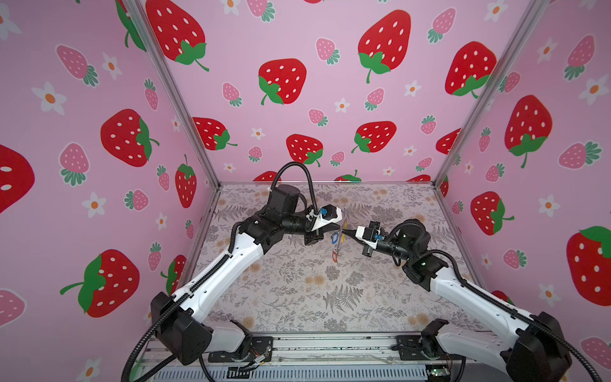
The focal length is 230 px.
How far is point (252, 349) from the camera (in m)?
0.75
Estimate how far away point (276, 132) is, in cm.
105.8
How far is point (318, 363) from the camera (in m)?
0.73
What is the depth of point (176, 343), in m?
0.41
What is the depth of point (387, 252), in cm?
64.5
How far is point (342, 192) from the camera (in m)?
1.20
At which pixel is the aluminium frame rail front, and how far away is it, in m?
(386, 357), 0.751 m
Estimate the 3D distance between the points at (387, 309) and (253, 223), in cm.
60.5
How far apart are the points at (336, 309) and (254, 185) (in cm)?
74.9
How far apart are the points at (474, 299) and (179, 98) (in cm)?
112.9
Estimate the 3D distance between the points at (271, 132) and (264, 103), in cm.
13.5
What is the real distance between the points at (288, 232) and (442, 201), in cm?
96.9
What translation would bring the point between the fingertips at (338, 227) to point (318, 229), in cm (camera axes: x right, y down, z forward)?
-6.1, -0.3, -7.5
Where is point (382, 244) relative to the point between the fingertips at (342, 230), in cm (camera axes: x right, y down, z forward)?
10.4, 3.1, -6.1
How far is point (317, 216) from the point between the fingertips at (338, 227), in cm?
14.5
